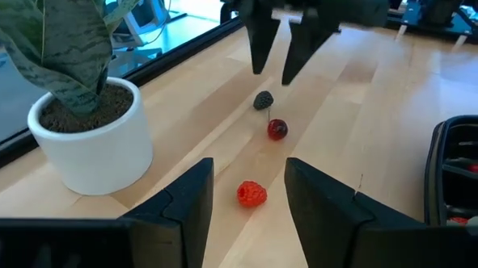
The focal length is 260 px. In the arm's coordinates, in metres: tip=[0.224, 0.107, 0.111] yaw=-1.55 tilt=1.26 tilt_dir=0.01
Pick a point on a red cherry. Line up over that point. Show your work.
Red cherry: pixel (277, 128)
Where the gripper would land: below the image
Gap right in the image ≈ 0.055 m
Gap up in the image ≈ 0.158 m
Image right, in the arm's axes = (cos(yaw), sin(yaw)) = (cos(-1.55), sin(-1.55)) = (0.021, -1.000)
Image up, in the arm's axes = (-sin(yaw), cos(yaw)) = (1.000, 0.021)
Move = gap right * image right + gap up * image up = 0.055 * (0.021, -1.000) + 0.158 * (1.000, 0.021) = (0.159, -0.052) m
New position = tip + move = (0.224, 0.107) + (0.159, -0.052) = (0.383, 0.055) m
Distance to move = sqrt(0.159^2 + (-0.052)^2) = 0.167 m
Lined up to begin with (within 0.02 m)? 0.167 >= 0.02, so no
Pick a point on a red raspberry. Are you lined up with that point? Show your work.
Red raspberry: pixel (252, 193)
Where the gripper would land: below the image
Gap right in the image ≈ 0.020 m
Gap up in the image ≈ 0.071 m
Image right, in the arm's axes = (cos(yaw), sin(yaw)) = (cos(-1.55), sin(-1.55)) = (0.021, -1.000)
Image up, in the arm's axes = (-sin(yaw), cos(yaw)) = (1.000, 0.021)
Move = gap right * image right + gap up * image up = 0.020 * (0.021, -1.000) + 0.071 * (1.000, 0.021) = (0.071, -0.019) m
New position = tip + move = (0.224, 0.107) + (0.071, -0.019) = (0.295, 0.088) m
Distance to move = sqrt(0.071^2 + (-0.019)^2) = 0.073 m
Lined up (within 0.02 m)? 0.073 >= 0.02, so no
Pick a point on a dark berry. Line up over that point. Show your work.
Dark berry: pixel (264, 99)
Where the gripper would land: below the image
Gap right in the image ≈ 0.049 m
Gap up in the image ≈ 0.222 m
Image right, in the arm's axes = (cos(yaw), sin(yaw)) = (cos(-1.55), sin(-1.55)) = (0.021, -1.000)
Image up, in the arm's axes = (-sin(yaw), cos(yaw)) = (1.000, 0.021)
Move = gap right * image right + gap up * image up = 0.049 * (0.021, -1.000) + 0.222 * (1.000, 0.021) = (0.223, -0.044) m
New position = tip + move = (0.224, 0.107) + (0.223, -0.044) = (0.447, 0.063) m
Distance to move = sqrt(0.223^2 + (-0.044)^2) = 0.227 m
Lined up to begin with (within 0.02 m)? 0.227 >= 0.02, so no
